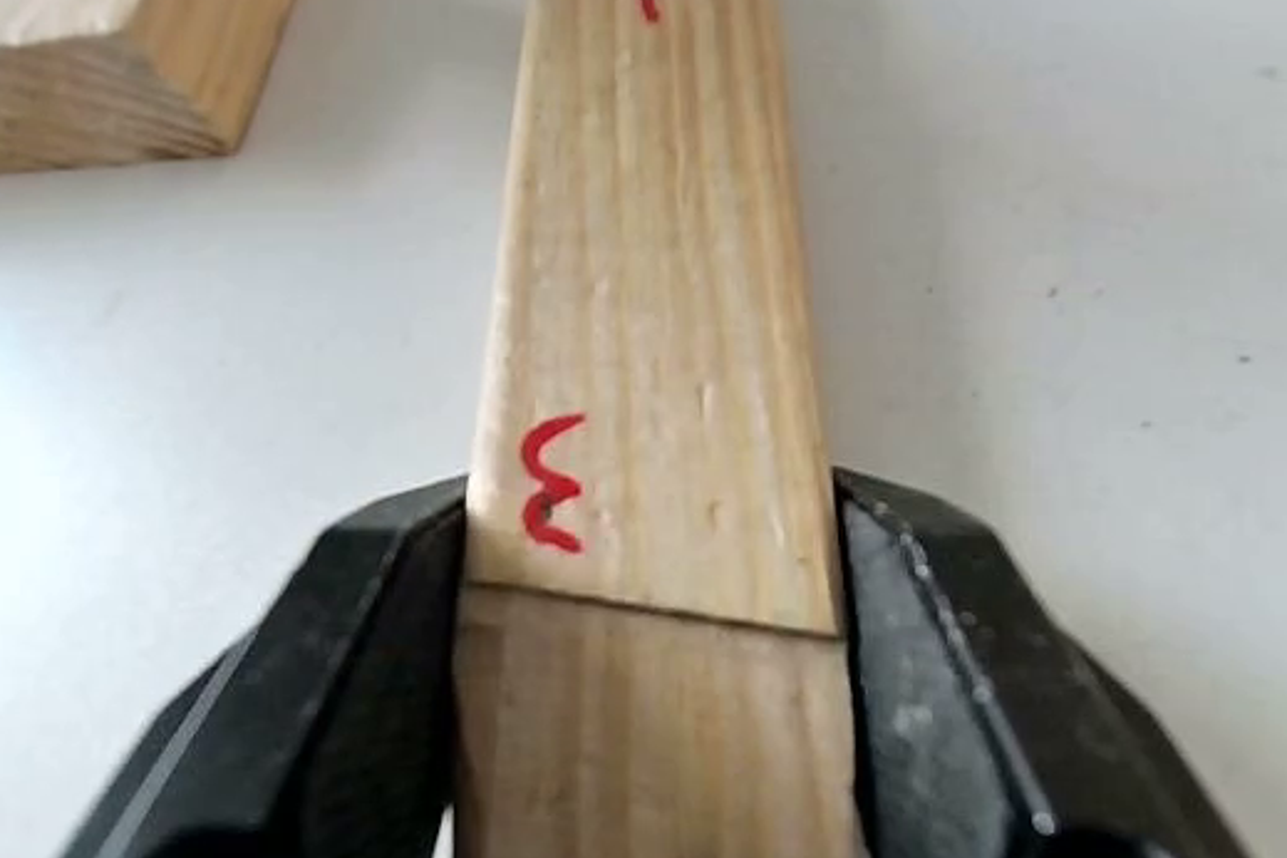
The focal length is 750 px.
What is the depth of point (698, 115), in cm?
10.6
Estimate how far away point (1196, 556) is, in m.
0.091
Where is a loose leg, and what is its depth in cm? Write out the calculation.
Position in the image: (658, 296)
Edge pixels: (481, 399), (813, 395)
Apparent span = √((813 − 481)² + (399 − 395)²) = 332 px
Real span ≈ 3.9 cm
Depth = focal length × real span ÷ apparent span = 750 × 3.9 ÷ 332 = 8.8 cm
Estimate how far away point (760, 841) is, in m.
0.070
